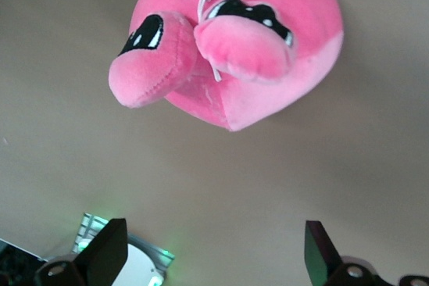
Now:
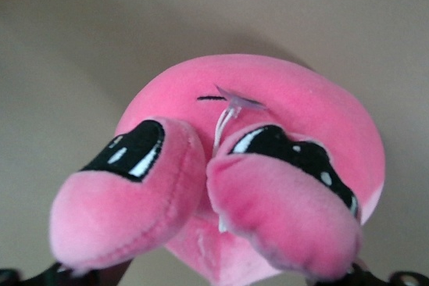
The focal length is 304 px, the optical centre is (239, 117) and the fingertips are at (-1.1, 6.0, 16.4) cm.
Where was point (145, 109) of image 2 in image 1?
[146, 9]
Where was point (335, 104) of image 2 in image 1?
out of view
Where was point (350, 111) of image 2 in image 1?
out of view
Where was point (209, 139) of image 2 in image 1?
[194, 20]
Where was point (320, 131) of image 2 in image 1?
out of view
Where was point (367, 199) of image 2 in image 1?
[322, 46]
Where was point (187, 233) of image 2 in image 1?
[198, 91]
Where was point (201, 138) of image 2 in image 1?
[189, 19]
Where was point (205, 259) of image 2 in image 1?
[213, 106]
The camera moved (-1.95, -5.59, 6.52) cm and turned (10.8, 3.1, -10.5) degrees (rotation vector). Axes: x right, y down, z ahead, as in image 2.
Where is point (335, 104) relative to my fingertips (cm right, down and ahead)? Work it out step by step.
Match in image 1: out of view, so can't triangulate
Depth by eye ≈ 20.2 cm
Right of the camera = (x − centre x) × depth / focal length = (335 − 239) × 20.2 / 304 = 6.4 cm
Down from the camera = (y − centre y) × depth / focal length = (104 − 117) × 20.2 / 304 = -0.9 cm
Offset = (right, down, depth) − fingertips = (6.4, -0.9, 20.2) − (-1.1, 6.0, 16.4) = (7.5, -6.9, 3.8) cm
Between the fingers? no
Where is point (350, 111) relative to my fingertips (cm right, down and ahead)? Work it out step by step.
Match in image 1: out of view, so can't triangulate
Depth by eye ≈ 22.4 cm
Right of the camera = (x − centre x) × depth / focal length = (350 − 239) × 22.4 / 304 = 8.2 cm
Down from the camera = (y − centre y) × depth / focal length = (111 − 117) × 22.4 / 304 = -0.4 cm
Offset = (right, down, depth) − fingertips = (8.2, -0.4, 22.4) − (-1.1, 6.0, 16.4) = (9.3, -6.4, 6.0) cm
Between the fingers? no
